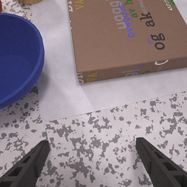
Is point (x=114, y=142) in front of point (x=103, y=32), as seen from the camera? yes
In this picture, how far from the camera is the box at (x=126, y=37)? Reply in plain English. The camera sees the box at (x=126, y=37) at a depth of 15.6 cm.
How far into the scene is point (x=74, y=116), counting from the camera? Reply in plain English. The distance from the camera to point (x=74, y=116) is 14.8 cm.
